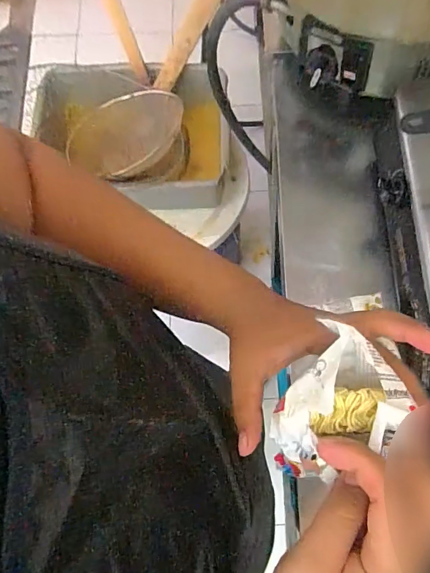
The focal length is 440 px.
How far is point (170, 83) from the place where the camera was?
4.100ft

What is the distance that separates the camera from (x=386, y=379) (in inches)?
9.06

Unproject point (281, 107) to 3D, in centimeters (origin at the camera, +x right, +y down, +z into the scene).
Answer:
(13.2, -29.5, 84.7)

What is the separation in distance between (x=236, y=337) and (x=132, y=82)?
43.30 inches

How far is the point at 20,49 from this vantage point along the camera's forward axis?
7.816ft

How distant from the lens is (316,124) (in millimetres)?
822

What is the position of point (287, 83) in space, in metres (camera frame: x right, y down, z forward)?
(0.134, -0.318, 0.806)

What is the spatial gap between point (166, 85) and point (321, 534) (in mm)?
1225

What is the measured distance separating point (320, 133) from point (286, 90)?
8.8 cm

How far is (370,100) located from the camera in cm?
73.3

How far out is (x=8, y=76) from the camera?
2.379 metres

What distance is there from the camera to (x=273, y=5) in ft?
2.438

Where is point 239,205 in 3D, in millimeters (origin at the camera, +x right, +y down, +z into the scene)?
(90, -206, 1360)

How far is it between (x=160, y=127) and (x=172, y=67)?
0.138 m

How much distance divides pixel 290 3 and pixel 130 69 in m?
0.646

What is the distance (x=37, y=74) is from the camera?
1256 millimetres

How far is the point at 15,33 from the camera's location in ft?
7.813
